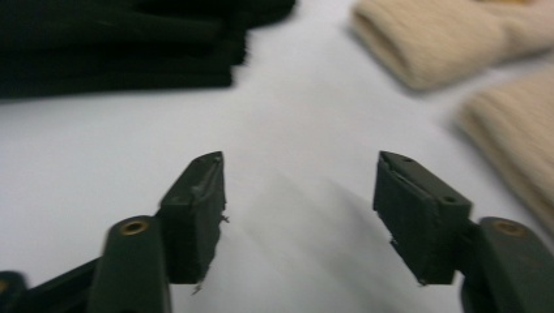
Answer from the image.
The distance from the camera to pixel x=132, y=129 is 14.6 cm.
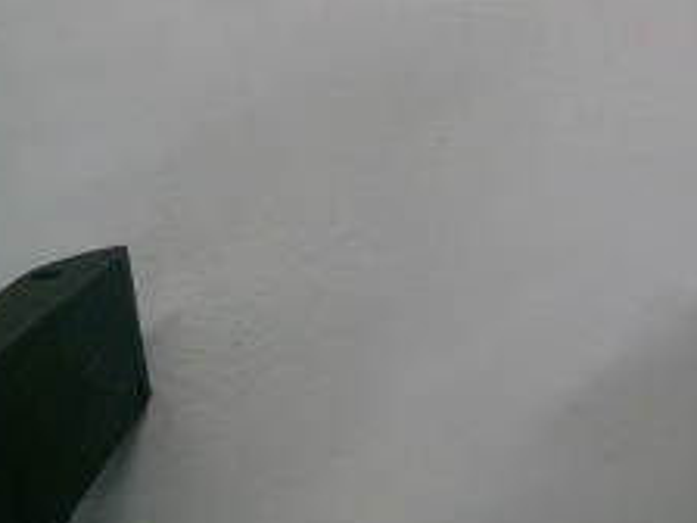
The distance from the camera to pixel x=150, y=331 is 10.4 cm.
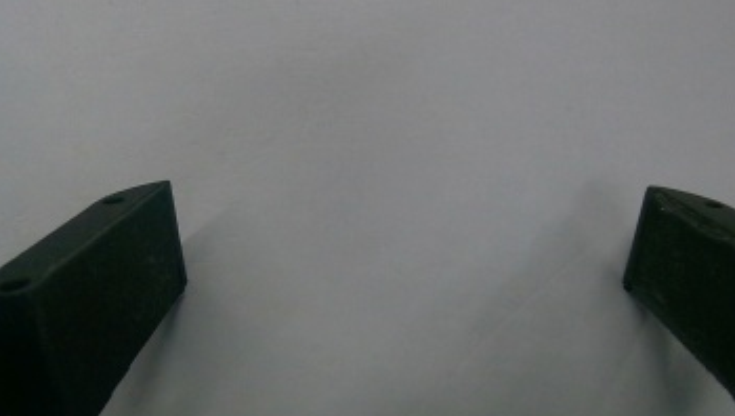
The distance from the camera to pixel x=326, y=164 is 10.9 cm.
